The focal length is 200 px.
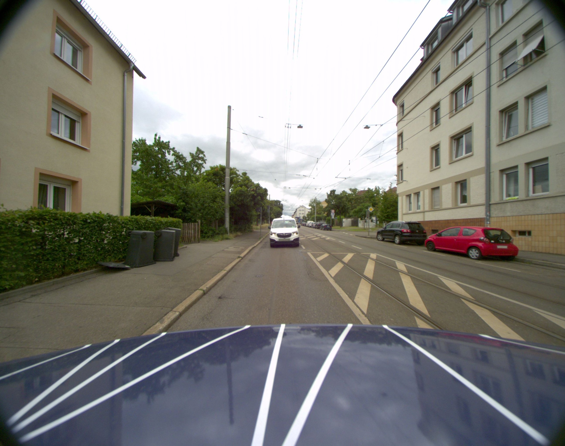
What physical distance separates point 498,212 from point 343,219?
148ft

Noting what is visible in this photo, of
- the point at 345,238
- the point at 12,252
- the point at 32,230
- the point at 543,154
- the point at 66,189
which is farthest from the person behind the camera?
the point at 345,238

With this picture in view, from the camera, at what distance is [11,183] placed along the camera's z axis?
5423 millimetres

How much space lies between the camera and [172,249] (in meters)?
6.95

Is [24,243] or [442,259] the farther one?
[442,259]

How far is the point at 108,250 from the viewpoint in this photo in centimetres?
534

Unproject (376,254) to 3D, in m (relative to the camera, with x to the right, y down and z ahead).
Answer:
(4.82, 1.53, 10.25)

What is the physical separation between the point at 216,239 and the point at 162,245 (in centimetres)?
718

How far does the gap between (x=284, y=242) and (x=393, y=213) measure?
38.5 metres

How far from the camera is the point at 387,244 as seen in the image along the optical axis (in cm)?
1479

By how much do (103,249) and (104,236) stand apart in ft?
1.05

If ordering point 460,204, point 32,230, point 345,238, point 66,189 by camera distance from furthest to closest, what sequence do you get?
1. point 345,238
2. point 460,204
3. point 66,189
4. point 32,230

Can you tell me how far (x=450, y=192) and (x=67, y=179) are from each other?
68.0ft

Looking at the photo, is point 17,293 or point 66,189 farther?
point 66,189

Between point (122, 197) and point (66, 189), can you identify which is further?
point (122, 197)

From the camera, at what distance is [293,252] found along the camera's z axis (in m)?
10.7

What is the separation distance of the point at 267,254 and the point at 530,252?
41.5 feet

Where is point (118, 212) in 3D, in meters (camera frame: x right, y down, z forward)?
(-7.42, -0.57, 8.92)

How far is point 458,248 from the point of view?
9.30 meters

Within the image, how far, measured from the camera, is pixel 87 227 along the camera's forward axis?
4.63m

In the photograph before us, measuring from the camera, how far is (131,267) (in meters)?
5.54

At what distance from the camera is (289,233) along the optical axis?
38.1 ft

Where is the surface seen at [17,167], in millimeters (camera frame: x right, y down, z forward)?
(-7404, -1615, 5528)
